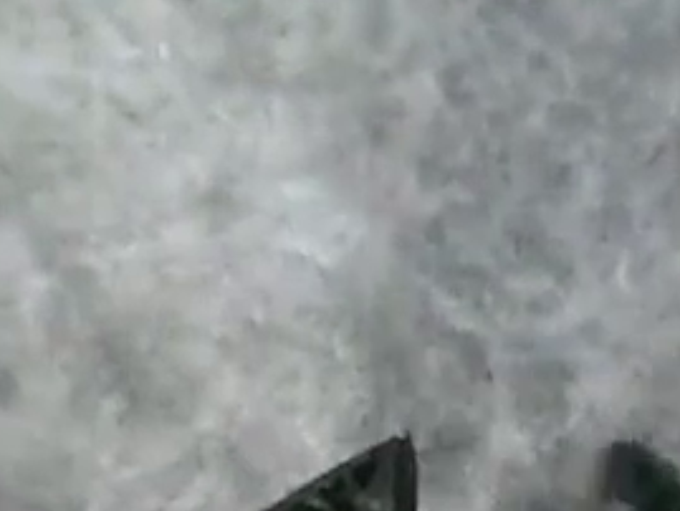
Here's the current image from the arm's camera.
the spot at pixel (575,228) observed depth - 0.109 meters
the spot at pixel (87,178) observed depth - 0.115 meters
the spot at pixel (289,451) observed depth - 0.125 meters
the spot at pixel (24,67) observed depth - 0.111 meters
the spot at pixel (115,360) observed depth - 0.123 meters
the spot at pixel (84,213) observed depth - 0.117 meters
